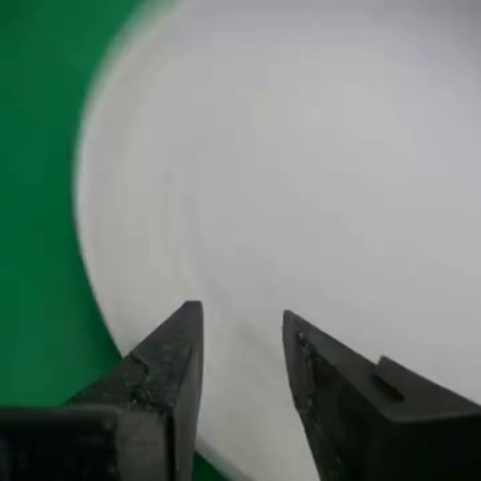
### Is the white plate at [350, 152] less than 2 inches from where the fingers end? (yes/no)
No.

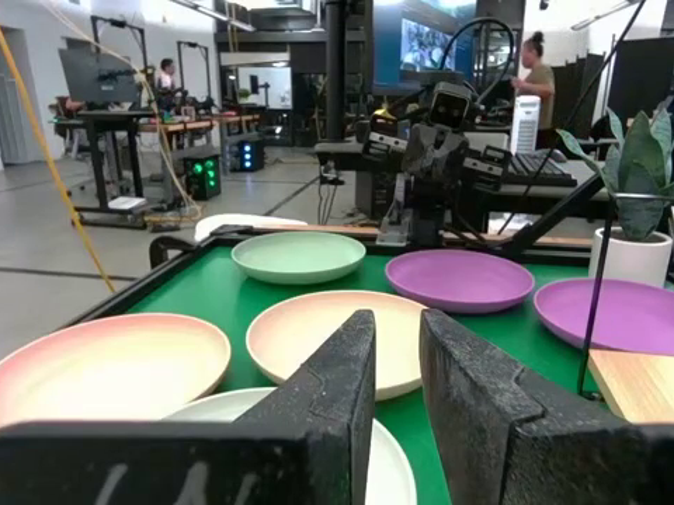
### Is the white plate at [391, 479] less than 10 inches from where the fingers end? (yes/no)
Yes.

